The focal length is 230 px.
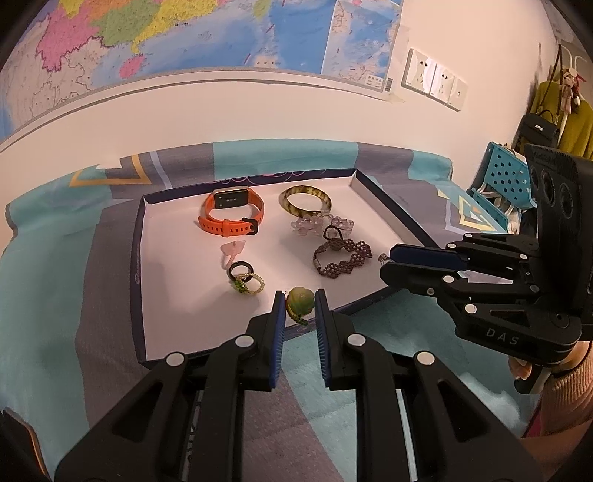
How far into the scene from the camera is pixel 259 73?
0.254 metres

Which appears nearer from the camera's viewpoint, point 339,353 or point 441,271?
point 339,353

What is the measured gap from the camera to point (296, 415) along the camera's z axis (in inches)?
4.73

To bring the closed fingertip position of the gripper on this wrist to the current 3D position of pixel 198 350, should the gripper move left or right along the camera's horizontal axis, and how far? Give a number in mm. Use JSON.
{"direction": "left", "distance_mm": 72}

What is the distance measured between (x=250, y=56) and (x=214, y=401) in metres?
0.347

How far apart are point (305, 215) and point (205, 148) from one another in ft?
0.579

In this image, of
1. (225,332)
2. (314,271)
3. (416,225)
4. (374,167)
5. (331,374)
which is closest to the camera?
(331,374)

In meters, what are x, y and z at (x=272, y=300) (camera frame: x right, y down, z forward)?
(-0.022, 0.051, 0.184)

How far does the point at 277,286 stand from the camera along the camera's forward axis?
0.635 feet

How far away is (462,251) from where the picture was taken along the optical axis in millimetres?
137

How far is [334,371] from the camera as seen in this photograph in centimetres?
6.7

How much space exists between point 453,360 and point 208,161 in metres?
0.383

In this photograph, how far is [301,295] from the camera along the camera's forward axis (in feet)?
0.390

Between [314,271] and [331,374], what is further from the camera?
[314,271]

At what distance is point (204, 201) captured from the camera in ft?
0.813

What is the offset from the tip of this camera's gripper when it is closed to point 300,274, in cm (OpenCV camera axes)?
(0.2, -0.2, 7.6)

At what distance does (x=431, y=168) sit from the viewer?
0.504 m

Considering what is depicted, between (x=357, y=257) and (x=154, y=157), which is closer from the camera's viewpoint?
(x=357, y=257)

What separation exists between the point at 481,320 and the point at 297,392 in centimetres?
12.5

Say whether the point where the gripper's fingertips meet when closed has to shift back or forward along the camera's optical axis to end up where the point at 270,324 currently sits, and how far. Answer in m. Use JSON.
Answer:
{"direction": "back", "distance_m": 0.041}

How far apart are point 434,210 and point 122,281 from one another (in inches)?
17.69

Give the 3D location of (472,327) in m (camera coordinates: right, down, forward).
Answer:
(0.090, 0.046, 0.085)

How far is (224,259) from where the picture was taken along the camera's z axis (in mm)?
204

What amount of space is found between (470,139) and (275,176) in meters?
0.676

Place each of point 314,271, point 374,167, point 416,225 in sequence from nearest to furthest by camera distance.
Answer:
point 314,271, point 416,225, point 374,167

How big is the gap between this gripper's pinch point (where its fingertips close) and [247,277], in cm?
7.3

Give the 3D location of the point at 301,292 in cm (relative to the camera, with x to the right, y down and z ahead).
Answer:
(0.2, 2.9, 12.1)
